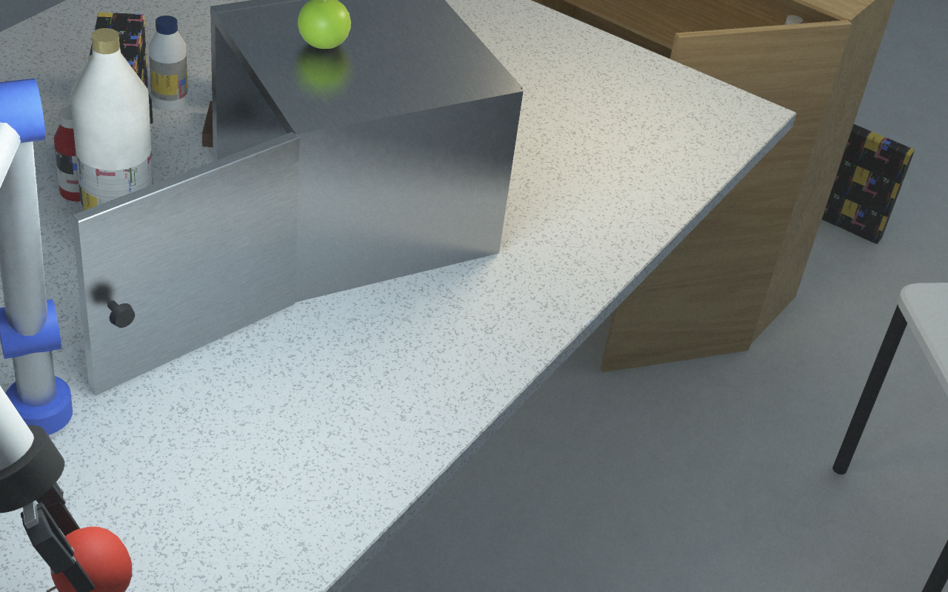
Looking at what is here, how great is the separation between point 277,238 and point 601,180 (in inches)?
21.78

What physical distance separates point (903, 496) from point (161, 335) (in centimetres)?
166.9

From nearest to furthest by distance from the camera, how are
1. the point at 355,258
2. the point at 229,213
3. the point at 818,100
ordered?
the point at 229,213
the point at 355,258
the point at 818,100

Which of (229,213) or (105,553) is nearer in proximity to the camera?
(105,553)

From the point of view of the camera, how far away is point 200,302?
5.352ft

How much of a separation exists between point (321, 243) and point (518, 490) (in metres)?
1.062

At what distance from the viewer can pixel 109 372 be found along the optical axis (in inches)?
62.76

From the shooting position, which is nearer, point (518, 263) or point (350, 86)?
point (350, 86)

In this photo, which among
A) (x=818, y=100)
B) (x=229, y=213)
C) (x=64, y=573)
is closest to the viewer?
(x=64, y=573)

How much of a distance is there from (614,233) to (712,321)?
1036mm

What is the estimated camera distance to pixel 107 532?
1.282m

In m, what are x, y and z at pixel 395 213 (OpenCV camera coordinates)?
(-0.096, -0.101, 1.739)

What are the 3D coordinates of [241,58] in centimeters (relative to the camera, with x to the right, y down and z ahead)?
(-28.1, -28.6, 171.5)

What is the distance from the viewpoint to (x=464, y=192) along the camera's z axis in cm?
177.0

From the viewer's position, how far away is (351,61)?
1717 millimetres

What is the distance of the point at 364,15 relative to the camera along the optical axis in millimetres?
1803

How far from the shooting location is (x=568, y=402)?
9.320 ft

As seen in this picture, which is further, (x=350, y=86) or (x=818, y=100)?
(x=818, y=100)

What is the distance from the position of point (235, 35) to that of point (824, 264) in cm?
190.1

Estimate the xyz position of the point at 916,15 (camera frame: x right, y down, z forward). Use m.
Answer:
(1.316, -0.836, 4.228)

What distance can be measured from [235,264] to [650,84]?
86.1 centimetres

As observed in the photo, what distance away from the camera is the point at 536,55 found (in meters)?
2.257

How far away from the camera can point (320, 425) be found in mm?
1606
